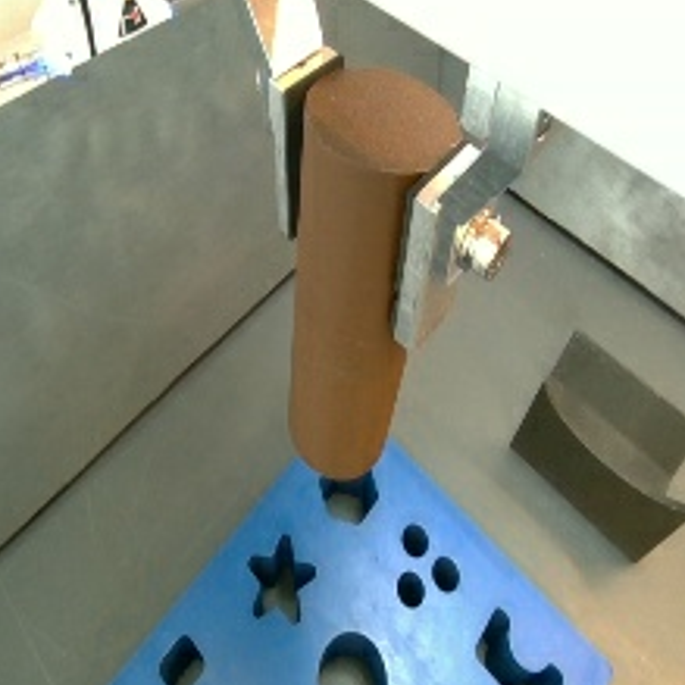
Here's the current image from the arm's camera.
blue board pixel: [214, 652]
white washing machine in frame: False
